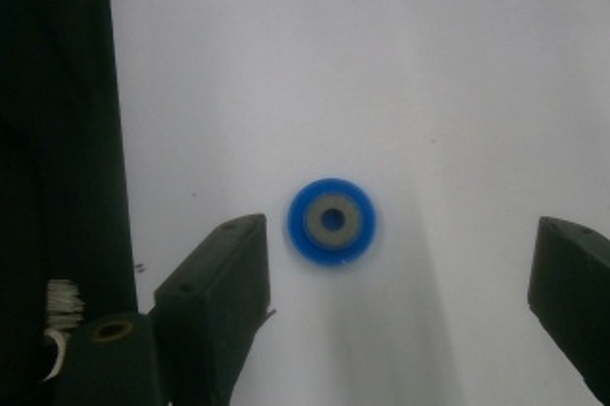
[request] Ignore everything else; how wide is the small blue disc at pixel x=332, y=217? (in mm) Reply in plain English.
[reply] The small blue disc at pixel x=332, y=217 is approximately 29 millimeters in width.
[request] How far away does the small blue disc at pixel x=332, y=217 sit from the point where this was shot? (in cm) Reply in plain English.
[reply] Along the camera's viewing axis, the small blue disc at pixel x=332, y=217 is 14.4 centimeters out.
